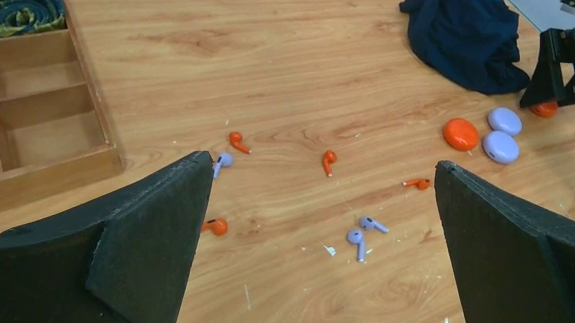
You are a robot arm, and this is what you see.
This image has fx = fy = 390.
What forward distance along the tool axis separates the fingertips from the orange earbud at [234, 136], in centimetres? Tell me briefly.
Approximately 18.4 cm.
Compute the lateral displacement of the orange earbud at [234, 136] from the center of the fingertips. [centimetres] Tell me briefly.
That's 10.3 cm to the left.
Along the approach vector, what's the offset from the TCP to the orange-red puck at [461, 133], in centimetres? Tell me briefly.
Roughly 24.3 cm ahead of the tips.
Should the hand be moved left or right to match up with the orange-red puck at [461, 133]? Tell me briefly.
Right, as far as I can tell.
